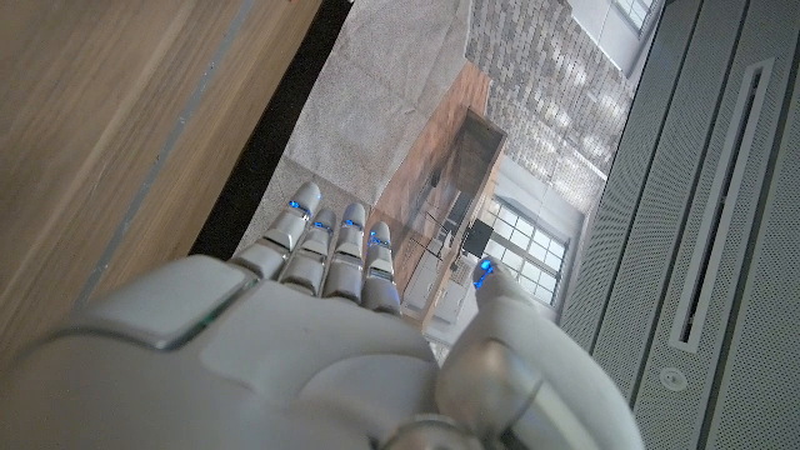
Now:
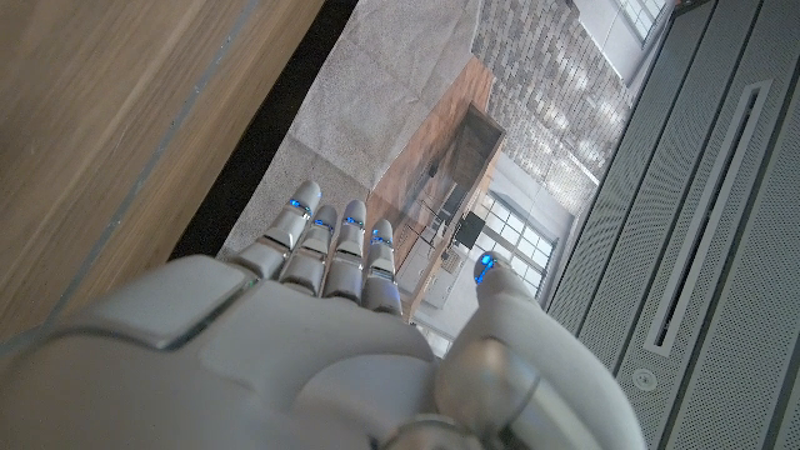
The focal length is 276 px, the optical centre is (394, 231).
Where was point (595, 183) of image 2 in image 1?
[603, 178]
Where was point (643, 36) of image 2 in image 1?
[638, 26]
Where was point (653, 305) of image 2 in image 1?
[674, 299]
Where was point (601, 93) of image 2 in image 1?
[601, 86]
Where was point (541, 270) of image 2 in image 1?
[555, 273]
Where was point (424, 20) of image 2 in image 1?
[415, 29]
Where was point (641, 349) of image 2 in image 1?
[666, 346]
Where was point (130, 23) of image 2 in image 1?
[96, 54]
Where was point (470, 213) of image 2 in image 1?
[477, 220]
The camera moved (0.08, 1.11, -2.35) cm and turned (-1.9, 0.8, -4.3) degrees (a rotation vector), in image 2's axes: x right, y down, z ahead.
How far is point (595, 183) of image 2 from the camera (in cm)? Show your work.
Same point in image 1: (603, 178)
Lens distortion: small
Without the rotation = (603, 178) rotated by (1.9, -0.8, 4.3) degrees = (602, 185)
Shift in x = 602 - 595 = 7 px, too small to triangulate
Depth: about 82.0 cm
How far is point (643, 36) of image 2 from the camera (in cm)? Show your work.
Same point in image 1: (638, 26)
Lens distortion: small, but non-square pixels can throw off triangulation
Depth: about 81.7 cm
